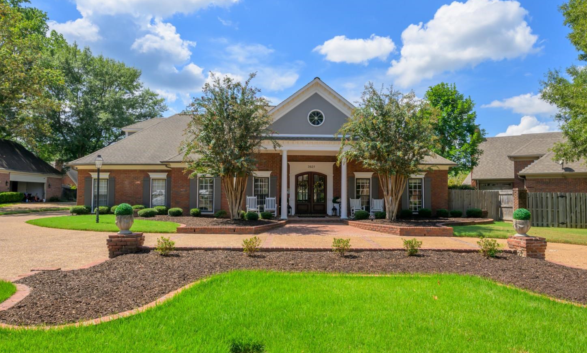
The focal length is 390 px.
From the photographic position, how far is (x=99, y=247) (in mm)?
10294

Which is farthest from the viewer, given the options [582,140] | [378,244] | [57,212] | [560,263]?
[57,212]

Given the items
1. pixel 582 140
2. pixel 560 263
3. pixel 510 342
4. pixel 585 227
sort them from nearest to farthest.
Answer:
pixel 510 342, pixel 560 263, pixel 582 140, pixel 585 227

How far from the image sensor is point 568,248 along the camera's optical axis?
1100cm

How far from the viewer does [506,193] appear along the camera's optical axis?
19414 mm

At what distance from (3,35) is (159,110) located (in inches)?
698

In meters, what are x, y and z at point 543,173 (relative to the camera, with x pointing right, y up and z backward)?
(12.78, 0.17, -19.82)

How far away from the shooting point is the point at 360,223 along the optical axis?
1563 centimetres

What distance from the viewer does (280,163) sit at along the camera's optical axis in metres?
18.9

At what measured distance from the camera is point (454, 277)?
6720mm

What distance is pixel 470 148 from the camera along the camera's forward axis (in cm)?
3377

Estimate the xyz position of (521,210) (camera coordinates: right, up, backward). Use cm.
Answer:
(499, -72, -854)

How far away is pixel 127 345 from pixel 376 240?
876cm

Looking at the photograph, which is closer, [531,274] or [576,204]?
[531,274]

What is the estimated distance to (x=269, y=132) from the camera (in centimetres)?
1534

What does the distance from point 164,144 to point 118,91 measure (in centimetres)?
2207

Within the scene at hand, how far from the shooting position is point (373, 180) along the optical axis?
19.1 m

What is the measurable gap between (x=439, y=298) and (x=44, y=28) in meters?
52.5

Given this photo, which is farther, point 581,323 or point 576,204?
point 576,204

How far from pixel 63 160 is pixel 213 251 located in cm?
3741

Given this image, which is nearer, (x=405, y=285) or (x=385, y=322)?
(x=385, y=322)

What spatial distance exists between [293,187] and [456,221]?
25.2 feet

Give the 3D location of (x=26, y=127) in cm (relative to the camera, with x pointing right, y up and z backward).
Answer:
(-1964, 370, -2888)
